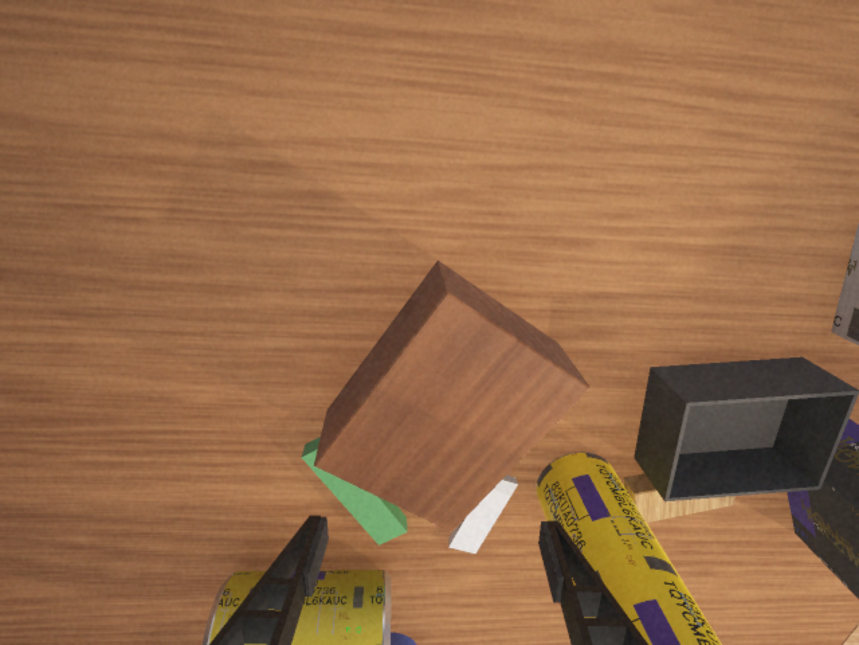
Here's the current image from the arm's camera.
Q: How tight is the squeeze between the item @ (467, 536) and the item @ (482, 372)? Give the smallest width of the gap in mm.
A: approx. 25 mm
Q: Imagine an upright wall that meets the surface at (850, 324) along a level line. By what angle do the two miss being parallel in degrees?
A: approx. 0°
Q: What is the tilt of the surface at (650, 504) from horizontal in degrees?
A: approx. 0°
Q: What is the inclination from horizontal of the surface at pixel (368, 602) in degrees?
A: approx. 83°
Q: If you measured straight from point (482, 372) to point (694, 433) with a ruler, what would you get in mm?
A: approx. 178 mm
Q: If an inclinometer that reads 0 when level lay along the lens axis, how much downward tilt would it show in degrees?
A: approx. 66°
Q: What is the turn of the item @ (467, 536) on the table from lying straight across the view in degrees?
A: approx. 68°
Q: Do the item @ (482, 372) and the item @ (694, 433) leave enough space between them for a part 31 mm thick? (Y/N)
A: Y
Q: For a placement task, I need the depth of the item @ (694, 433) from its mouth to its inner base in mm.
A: approx. 36 mm
